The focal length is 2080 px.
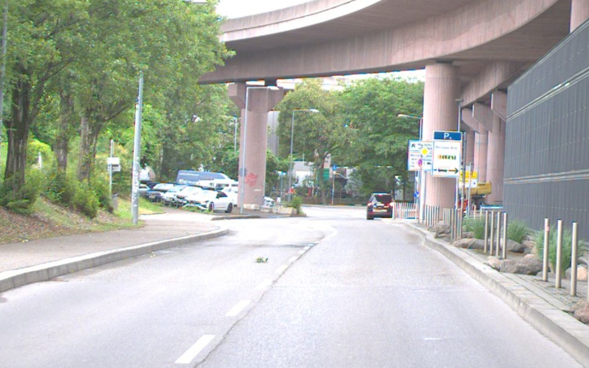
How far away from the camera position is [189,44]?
233 ft

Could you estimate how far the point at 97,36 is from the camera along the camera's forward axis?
5849cm

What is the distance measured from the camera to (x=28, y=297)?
2589 centimetres

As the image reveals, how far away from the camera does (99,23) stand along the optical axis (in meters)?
58.7

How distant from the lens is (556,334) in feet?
66.0

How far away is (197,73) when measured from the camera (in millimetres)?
77939

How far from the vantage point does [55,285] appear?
2888 cm

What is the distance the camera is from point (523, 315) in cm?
2369
